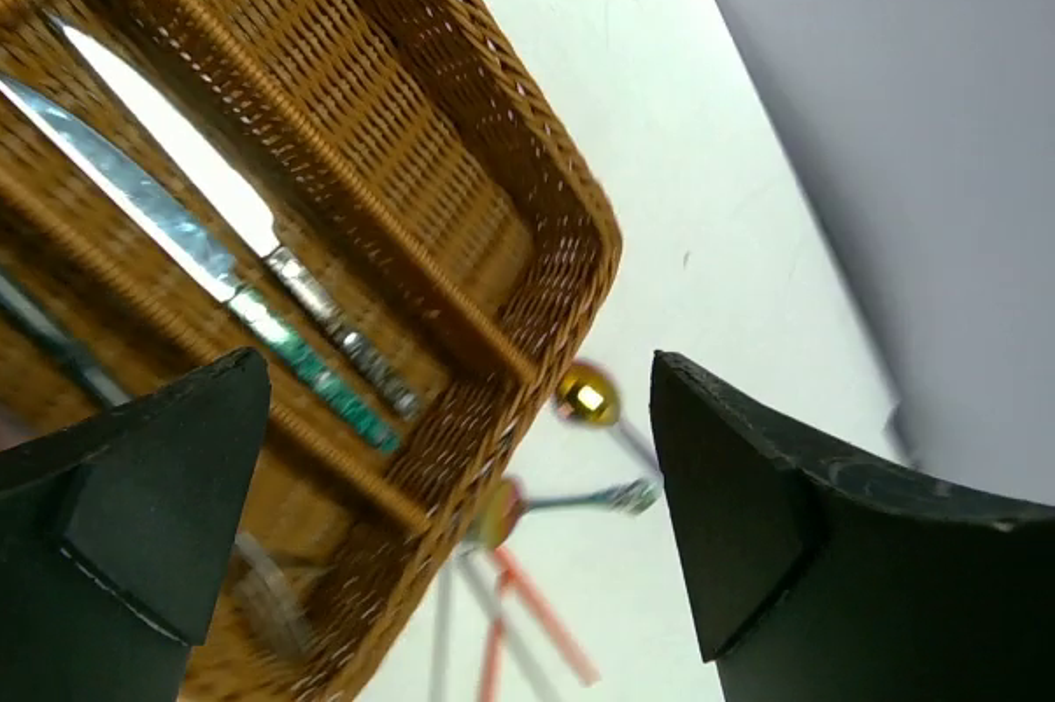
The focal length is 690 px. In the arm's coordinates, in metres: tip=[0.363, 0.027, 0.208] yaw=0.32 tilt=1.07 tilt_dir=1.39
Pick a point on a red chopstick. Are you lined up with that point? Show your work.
Red chopstick: pixel (545, 620)
Spot straight below the gripper: (180, 323)
Error right in the image ≈ 0.239 m
Error up in the image ≈ -0.209 m
Image right, in the arm's axes = (cos(yaw), sin(yaw)) = (cos(0.32), sin(0.32)) = (0.949, 0.315)
Image up, in the arm's axes = (-sin(yaw), cos(yaw)) = (-0.315, 0.949)
Move = error right × image right + error up × image up = 0.239 × (0.949, 0.315) + (-0.209) × (-0.315, 0.949) = (0.293, -0.123) m
Goal = tip + move = (0.363, 0.027) + (0.293, -0.123) = (0.656, -0.096) m
Length of the move = √(0.293² + (-0.123)²) = 0.318 m
Lined up (within 0.02 m)? 0.318 ≥ 0.02, so no
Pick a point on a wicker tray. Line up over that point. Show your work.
Wicker tray: pixel (461, 37)
Spot straight below the gripper: (180, 323)
Error right in the image ≈ 0.109 m
Error up in the image ≈ 0.131 m
Image right, in the arm's axes = (cos(yaw), sin(yaw)) = (cos(0.32), sin(0.32)) = (0.949, 0.315)
Image up, in the arm's axes = (-sin(yaw), cos(yaw)) = (-0.315, 0.949)
Move = error right × image right + error up × image up = 0.109 × (0.949, 0.315) + 0.131 × (-0.315, 0.949) = (0.062, 0.159) m
Goal = tip + move = (0.363, 0.027) + (0.062, 0.159) = (0.425, 0.186) m
Length of the move = √(0.062² + 0.159²) = 0.171 m
Lined up before moving (within 0.02 m)? 0.171 ≥ 0.02, so no
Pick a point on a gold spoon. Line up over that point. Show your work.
Gold spoon: pixel (589, 398)
Spot straight below the gripper: (180, 323)
Error right in the image ≈ 0.257 m
Error up in the image ≈ -0.058 m
Image right, in the arm's axes = (cos(yaw), sin(yaw)) = (cos(0.32), sin(0.32)) = (0.949, 0.315)
Image up, in the arm's axes = (-sin(yaw), cos(yaw)) = (-0.315, 0.949)
Move = error right × image right + error up × image up = 0.257 × (0.949, 0.315) + (-0.058) × (-0.315, 0.949) = (0.262, 0.026) m
Goal = tip + move = (0.363, 0.027) + (0.262, 0.026) = (0.625, 0.053) m
Length of the move = √(0.262² + 0.026²) = 0.263 m
Lined up before moving (within 0.02 m)? 0.263 ≥ 0.02, so no
